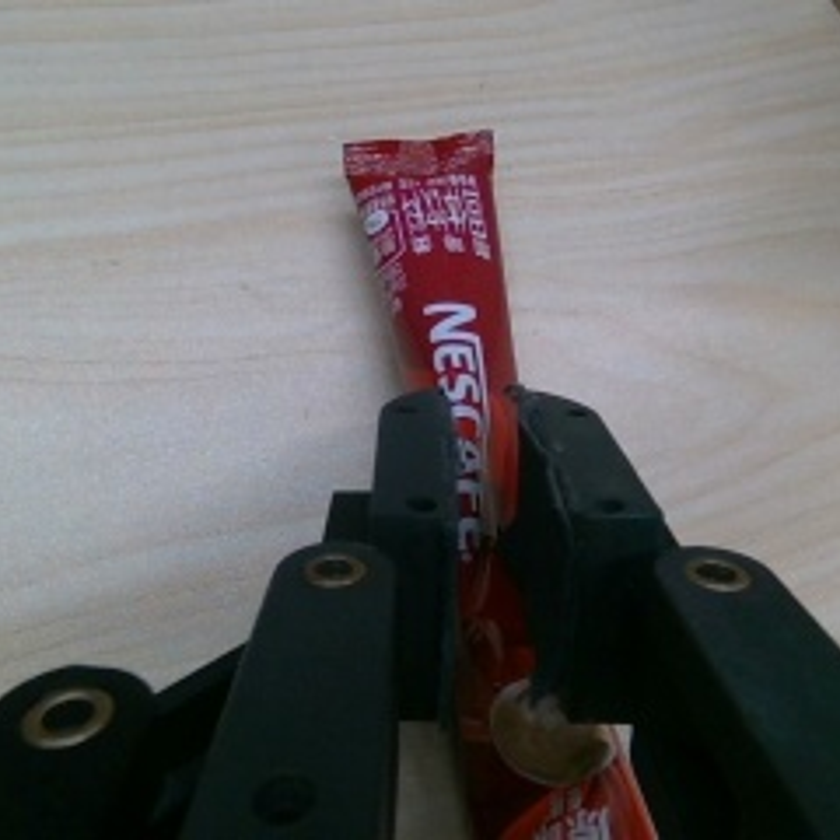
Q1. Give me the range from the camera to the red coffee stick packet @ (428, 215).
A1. 13.1 cm from the camera.

